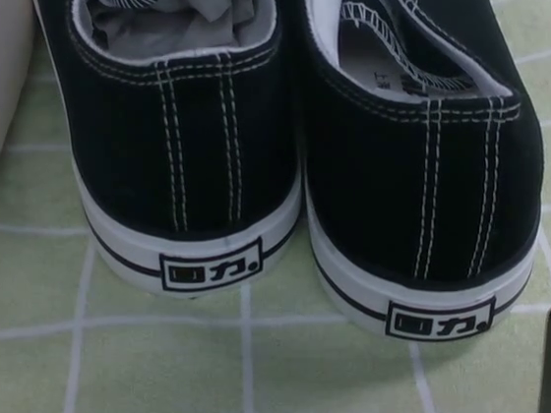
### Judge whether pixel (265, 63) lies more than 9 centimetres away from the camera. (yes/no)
Yes.

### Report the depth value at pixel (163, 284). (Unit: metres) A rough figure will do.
Around 0.27 metres.

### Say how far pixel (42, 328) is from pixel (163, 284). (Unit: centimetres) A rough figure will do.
Around 4 centimetres.

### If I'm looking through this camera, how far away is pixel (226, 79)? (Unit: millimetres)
Around 223 millimetres.

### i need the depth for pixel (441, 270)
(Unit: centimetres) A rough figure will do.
Around 24 centimetres.

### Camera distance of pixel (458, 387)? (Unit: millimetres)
Around 249 millimetres.

